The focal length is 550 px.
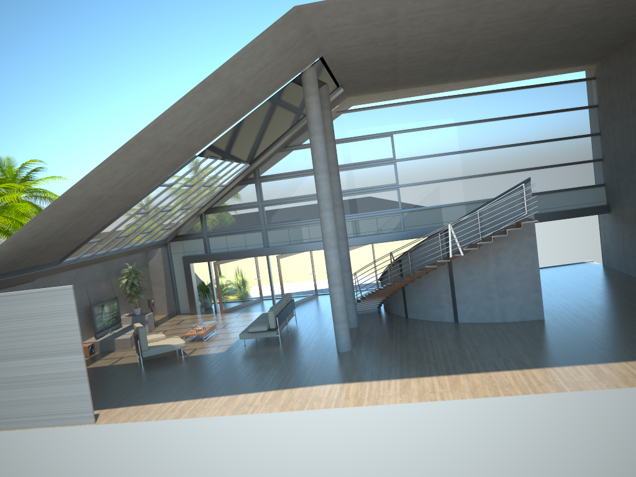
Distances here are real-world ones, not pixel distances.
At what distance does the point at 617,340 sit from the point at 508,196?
12.6ft

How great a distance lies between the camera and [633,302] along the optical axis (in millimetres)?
14614

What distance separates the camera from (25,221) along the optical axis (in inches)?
914

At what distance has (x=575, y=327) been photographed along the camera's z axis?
13.1 meters

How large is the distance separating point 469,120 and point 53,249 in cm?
1374

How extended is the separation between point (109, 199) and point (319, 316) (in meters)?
8.02

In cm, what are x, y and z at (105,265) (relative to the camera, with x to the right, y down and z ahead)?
(-724, 92, 1880)

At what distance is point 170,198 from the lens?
15.7 meters

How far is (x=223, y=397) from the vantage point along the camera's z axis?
37.2 ft

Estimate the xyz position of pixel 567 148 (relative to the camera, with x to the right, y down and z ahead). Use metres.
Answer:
(8.72, -3.14, 19.26)

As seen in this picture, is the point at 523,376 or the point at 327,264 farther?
the point at 327,264

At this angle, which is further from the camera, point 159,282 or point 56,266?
point 159,282

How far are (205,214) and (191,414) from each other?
36.7 feet

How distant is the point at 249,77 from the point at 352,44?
8.84 ft

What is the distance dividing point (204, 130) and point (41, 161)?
14.1 m

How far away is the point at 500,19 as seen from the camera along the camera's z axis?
11.9m

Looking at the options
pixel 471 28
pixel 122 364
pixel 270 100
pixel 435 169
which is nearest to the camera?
pixel 471 28

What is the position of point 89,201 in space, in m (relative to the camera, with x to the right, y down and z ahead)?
(-4.87, -0.79, 11.71)

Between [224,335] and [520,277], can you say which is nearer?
[520,277]

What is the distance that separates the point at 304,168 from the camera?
773 inches

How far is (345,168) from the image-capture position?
19368 millimetres

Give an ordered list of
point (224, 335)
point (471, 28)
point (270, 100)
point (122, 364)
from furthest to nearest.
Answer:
point (224, 335) → point (122, 364) → point (270, 100) → point (471, 28)

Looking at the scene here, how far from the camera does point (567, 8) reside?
38.5 feet
